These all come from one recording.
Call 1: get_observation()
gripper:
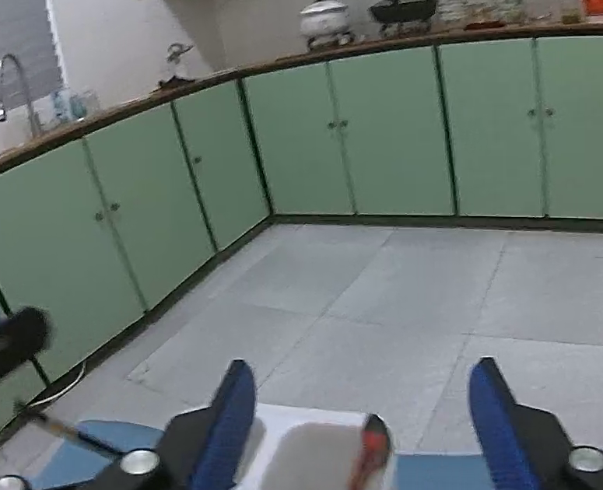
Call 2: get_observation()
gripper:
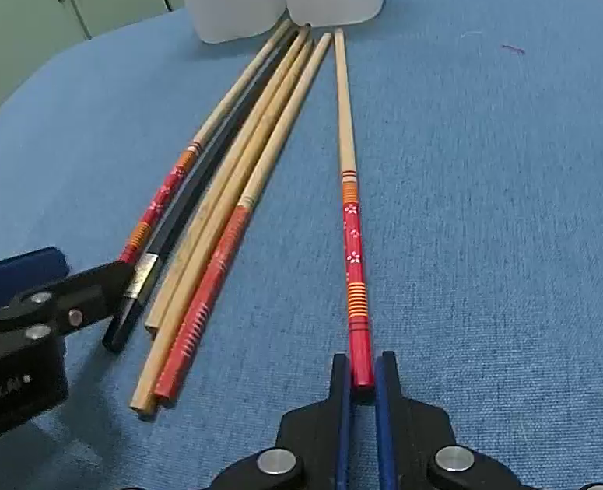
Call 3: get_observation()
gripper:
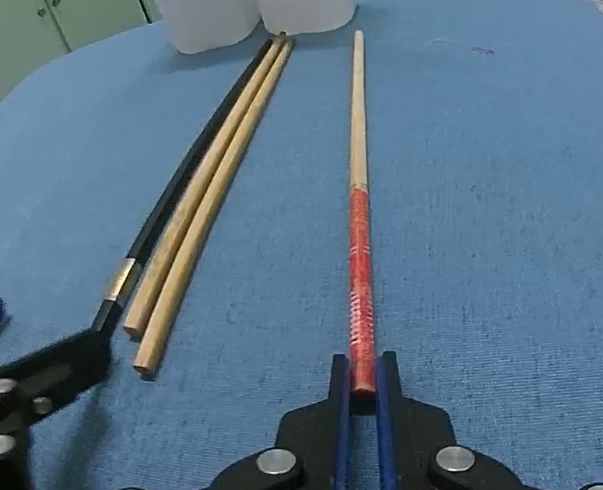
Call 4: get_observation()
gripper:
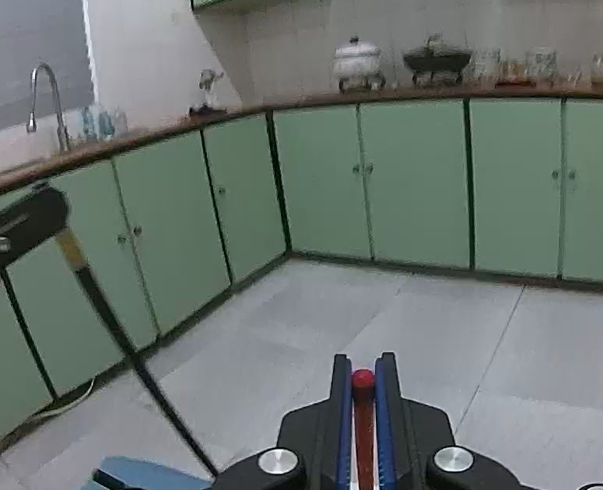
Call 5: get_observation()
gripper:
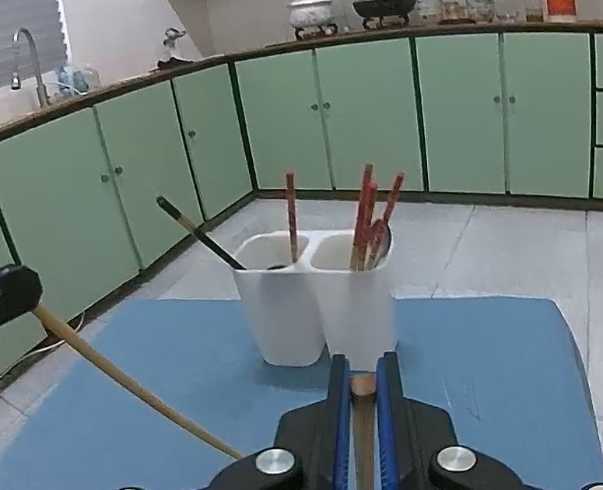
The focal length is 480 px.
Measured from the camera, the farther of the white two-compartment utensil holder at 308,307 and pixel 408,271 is pixel 408,271.
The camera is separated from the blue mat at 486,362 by 0.43 m.
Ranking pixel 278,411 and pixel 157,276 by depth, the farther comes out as pixel 157,276.
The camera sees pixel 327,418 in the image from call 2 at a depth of 0.09 m.
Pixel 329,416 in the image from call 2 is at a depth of 0.09 m.
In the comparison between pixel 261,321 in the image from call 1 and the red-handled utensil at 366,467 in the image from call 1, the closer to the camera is the red-handled utensil at 366,467 in the image from call 1.
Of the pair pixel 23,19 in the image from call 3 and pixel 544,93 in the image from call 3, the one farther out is pixel 23,19 in the image from call 3.
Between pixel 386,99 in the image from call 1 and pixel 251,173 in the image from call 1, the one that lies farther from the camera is pixel 251,173 in the image from call 1.
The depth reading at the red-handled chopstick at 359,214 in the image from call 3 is 0.16 m.
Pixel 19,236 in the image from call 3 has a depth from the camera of 0.23 m.
